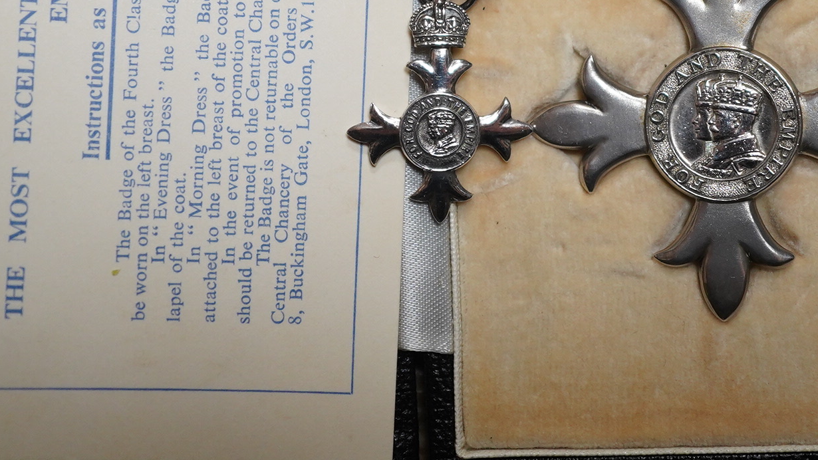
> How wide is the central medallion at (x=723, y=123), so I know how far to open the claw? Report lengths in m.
Around 0.022 m, I'd say.
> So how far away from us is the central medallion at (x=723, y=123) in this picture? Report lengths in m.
The depth is 0.138 m.
